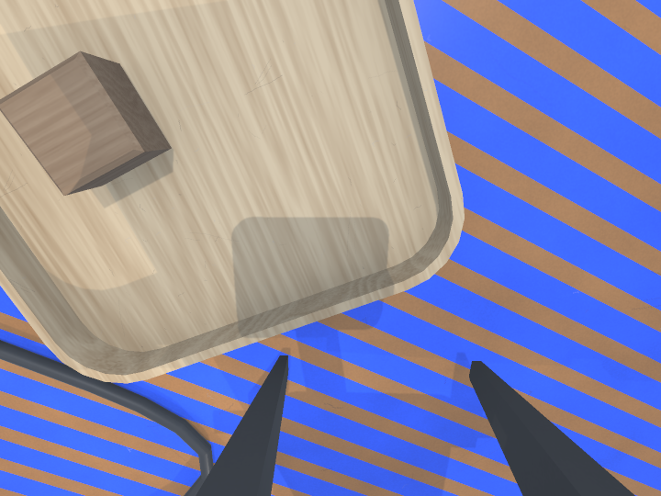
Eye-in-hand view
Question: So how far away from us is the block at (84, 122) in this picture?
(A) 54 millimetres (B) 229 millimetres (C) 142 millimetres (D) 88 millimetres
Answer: (D)

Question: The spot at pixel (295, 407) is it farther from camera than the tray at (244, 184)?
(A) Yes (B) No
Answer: (A)

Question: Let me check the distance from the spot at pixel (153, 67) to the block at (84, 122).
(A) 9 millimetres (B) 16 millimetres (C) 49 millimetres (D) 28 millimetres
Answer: (D)

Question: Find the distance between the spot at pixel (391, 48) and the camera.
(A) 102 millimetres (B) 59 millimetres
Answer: (A)

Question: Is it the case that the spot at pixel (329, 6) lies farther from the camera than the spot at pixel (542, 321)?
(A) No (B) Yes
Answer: (A)

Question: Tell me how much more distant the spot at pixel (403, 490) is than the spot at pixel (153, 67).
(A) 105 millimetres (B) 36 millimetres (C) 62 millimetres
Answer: (C)

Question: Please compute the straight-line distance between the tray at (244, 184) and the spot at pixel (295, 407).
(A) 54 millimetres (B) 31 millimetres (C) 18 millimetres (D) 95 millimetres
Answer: (D)

